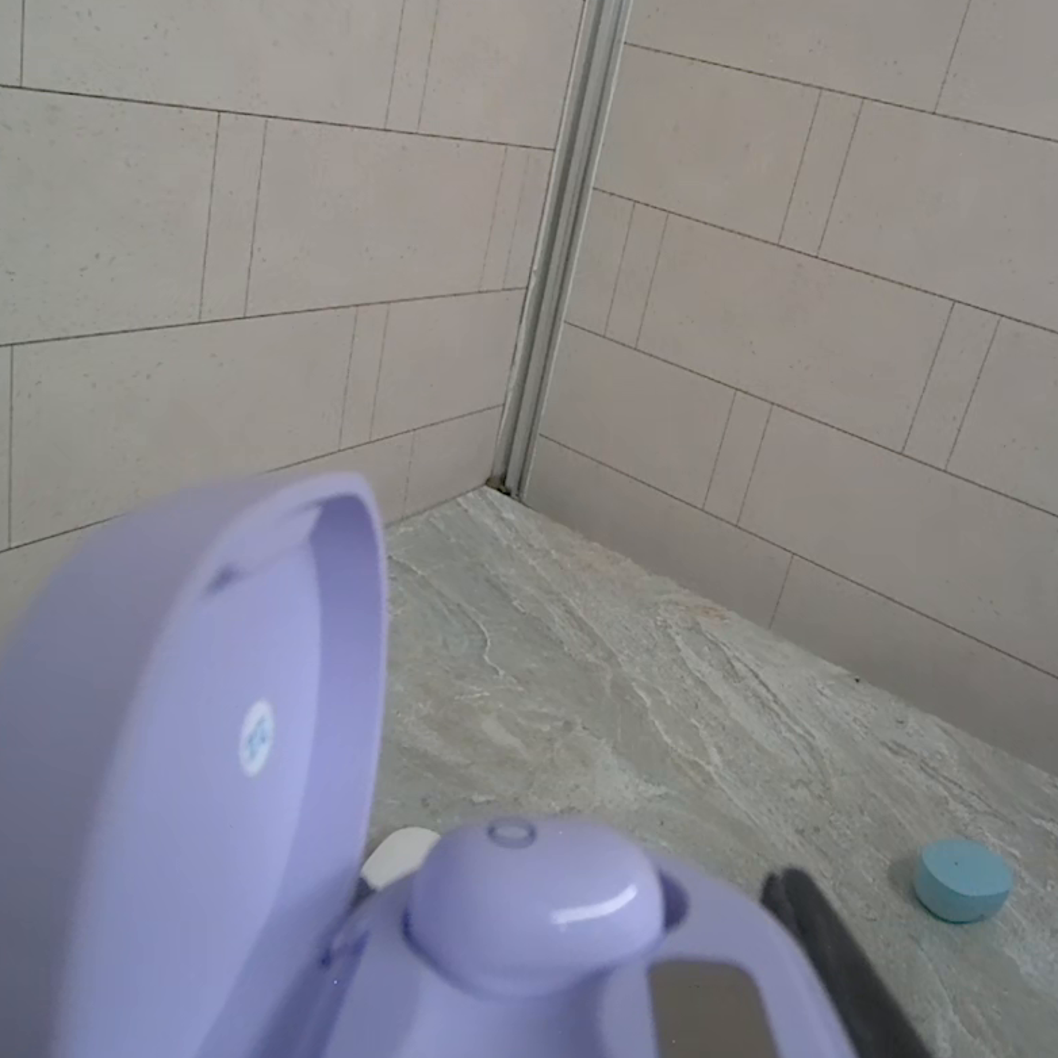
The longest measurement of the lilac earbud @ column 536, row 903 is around 2.2 cm.
